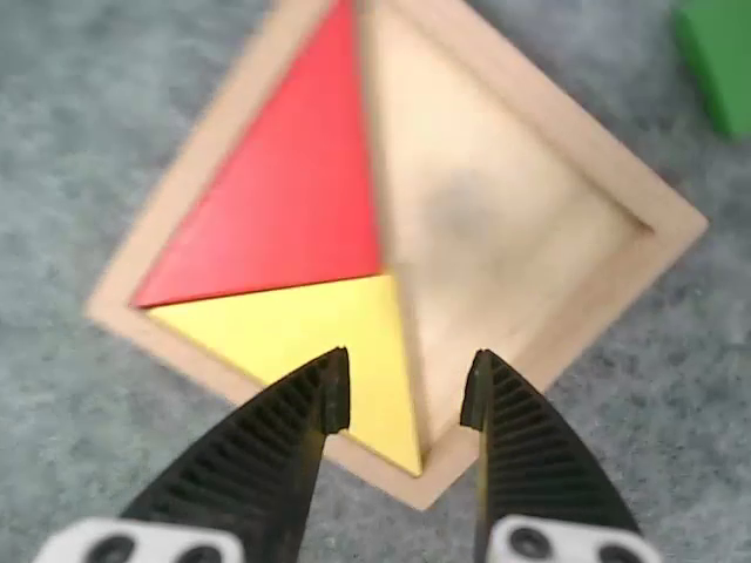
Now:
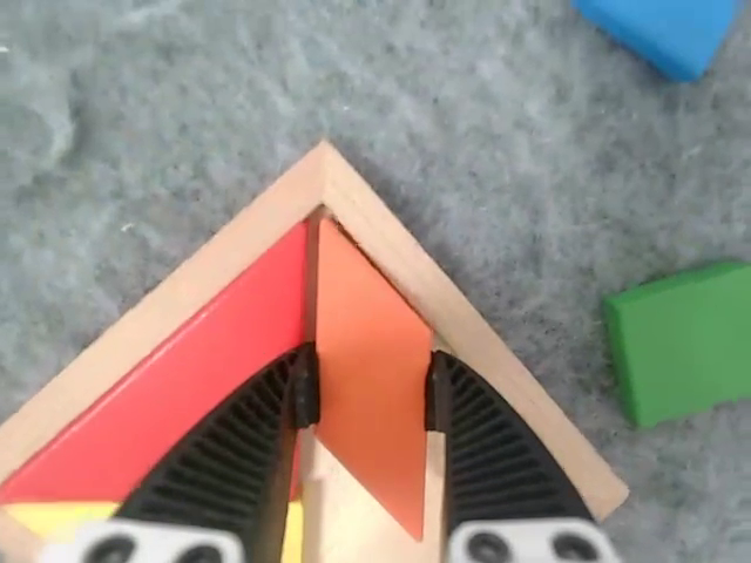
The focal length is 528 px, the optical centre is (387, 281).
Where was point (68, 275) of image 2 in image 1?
[139, 100]
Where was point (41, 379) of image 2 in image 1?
[143, 201]
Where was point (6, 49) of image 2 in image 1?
out of view
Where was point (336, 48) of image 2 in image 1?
out of view
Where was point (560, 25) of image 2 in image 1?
out of view
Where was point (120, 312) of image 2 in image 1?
[190, 128]
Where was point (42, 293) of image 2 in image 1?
[124, 122]
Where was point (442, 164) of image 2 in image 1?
out of view
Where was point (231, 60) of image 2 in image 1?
out of view
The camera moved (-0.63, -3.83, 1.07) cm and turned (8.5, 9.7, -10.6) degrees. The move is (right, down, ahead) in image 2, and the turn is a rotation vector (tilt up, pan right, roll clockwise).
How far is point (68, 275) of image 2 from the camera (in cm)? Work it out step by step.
Same point in image 1: (139, 100)
Lens distortion: small
Without the rotation = (139, 100) rotated by (-8.5, -9.7, 10.6) degrees = (69, 119)
Parallax in y = 119 - 275 = -156 px
Pixels from centre = 119 - 281 = -162 px
Depth = (focal length * move down - pixels from centre * move ahead) / parallax = (528 * (-3.83) - (-162) * 1.07) / (-156) = (-2022.24 - (-173.34)) / (-156) = -1848.9 / (-156) = 11.9 cm
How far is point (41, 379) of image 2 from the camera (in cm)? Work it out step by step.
Same point in image 1: (143, 201)
Lens distortion: small
Without the rotation = (143, 201) rotated by (-8.5, -9.7, 10.6) degrees = (44, 220)
Parallax in y = 220 - 379 = -159 px
Pixels from centre = 220 - 281 = -61 px
Depth = (focal length * move down - pixels from centre * move ahead) / parallax = (528 * (-3.83) - (-61) * 1.07) / (-159) = (-2022.24 - (-65.27)) / (-159) = -1956.97 / (-159) = 12.3 cm
